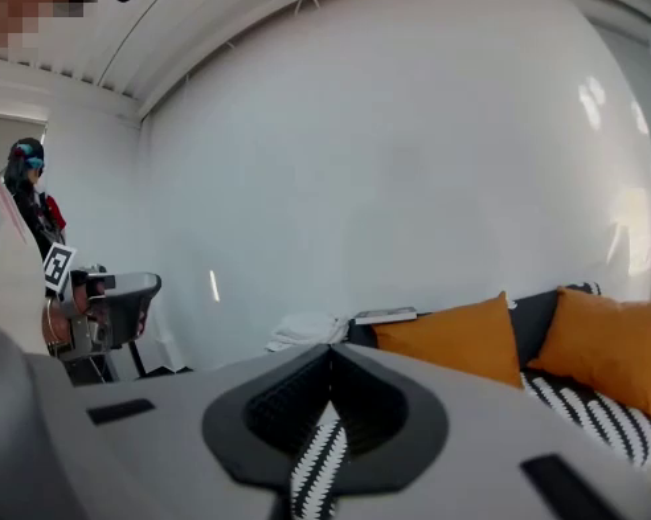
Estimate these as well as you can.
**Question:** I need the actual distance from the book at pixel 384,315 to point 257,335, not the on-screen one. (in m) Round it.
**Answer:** approx 0.77 m

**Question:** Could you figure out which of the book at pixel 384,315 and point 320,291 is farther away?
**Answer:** Point 320,291 is more distant.

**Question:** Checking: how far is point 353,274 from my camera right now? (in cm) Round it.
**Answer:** Approximately 86 cm.

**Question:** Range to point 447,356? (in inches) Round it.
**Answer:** Approximately 22 in.

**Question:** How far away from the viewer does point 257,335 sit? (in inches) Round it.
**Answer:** 43 in, roughly.

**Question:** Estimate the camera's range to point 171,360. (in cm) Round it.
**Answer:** About 143 cm.

